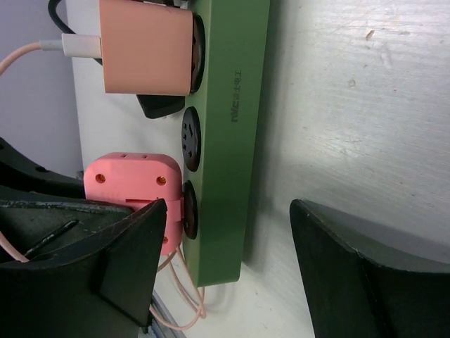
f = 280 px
A vertical line starts at the photo's centre and slides sideways. To cross the beige adapter before reaching a side edge, which way should it slide, right or left? Format: JSON
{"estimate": "left"}
Do you agree or disagree: the gripper isn't to the left of the beige adapter in the wrist camera image. Format: JSON
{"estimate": "agree"}
